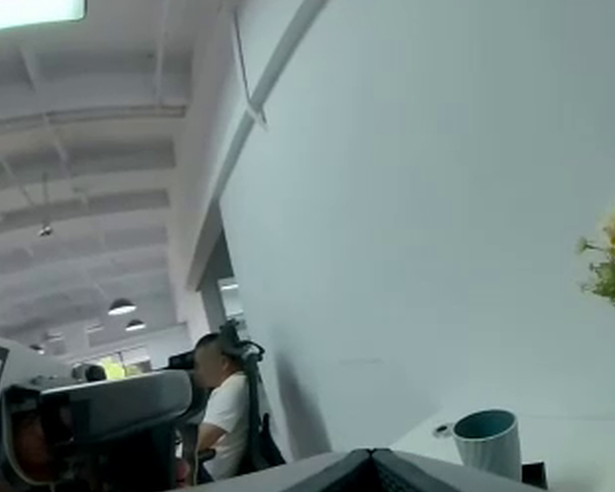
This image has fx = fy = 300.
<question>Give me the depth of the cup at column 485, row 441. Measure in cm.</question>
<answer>Roughly 24.2 cm.</answer>
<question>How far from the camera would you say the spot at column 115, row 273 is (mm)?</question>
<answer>Its depth is about 5014 mm.</answer>
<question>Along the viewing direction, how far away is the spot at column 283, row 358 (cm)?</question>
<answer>Roughly 155.5 cm.</answer>
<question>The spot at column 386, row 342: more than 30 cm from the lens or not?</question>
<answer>yes</answer>
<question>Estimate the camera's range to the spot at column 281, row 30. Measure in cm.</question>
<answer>I'd say 107.9 cm.</answer>
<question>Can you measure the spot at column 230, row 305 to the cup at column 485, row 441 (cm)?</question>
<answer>I get 500.0 cm.</answer>
